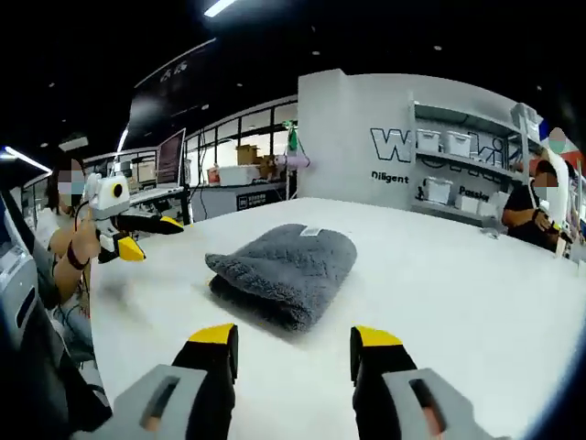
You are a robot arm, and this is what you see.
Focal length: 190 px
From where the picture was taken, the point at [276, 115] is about 348.1 cm away.
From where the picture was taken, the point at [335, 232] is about 33.0 cm away.
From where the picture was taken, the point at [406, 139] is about 217.6 cm away.
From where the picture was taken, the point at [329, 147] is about 257.9 cm away.
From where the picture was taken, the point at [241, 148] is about 266.9 cm away.
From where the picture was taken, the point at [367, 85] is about 211.4 cm away.
